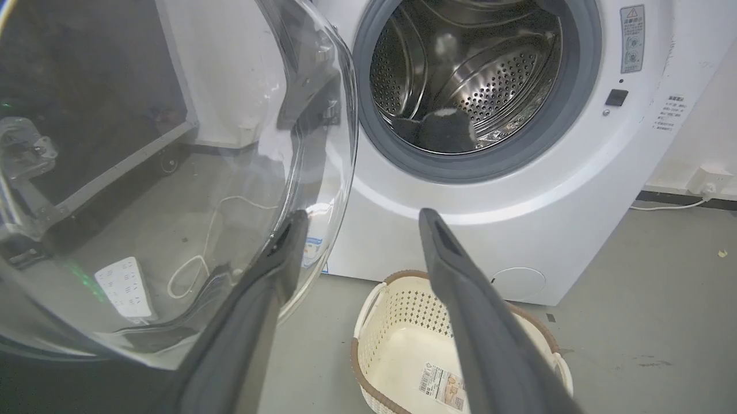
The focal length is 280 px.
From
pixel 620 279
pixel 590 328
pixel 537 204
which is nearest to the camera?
pixel 537 204

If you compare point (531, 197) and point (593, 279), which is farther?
point (593, 279)

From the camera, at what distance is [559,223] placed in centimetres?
48.8

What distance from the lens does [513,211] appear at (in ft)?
1.635

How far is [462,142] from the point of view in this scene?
22.37 inches

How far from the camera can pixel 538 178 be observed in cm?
46.6

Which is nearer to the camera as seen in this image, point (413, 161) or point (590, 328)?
point (413, 161)

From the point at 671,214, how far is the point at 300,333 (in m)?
1.287

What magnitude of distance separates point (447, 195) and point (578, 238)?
253mm

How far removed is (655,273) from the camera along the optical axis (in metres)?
0.732

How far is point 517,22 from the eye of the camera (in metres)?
0.574

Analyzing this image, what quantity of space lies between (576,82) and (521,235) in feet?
0.886

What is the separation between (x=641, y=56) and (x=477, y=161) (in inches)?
9.83

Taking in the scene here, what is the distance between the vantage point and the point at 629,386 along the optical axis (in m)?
0.514

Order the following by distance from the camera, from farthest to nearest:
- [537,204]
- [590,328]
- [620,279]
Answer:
[620,279] → [590,328] → [537,204]

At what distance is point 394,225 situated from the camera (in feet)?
1.827

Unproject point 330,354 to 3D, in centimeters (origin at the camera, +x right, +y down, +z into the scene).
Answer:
(-7.1, 31.3, 56.5)

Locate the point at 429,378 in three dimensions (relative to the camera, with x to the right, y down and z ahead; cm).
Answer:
(12.0, 33.7, 52.3)

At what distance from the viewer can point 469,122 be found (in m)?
0.574

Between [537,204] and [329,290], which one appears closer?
[537,204]

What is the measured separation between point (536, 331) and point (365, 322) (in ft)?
0.909

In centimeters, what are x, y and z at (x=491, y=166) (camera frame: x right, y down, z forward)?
(21.1, -5.6, 47.0)

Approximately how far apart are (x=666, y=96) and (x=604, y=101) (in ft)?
0.227
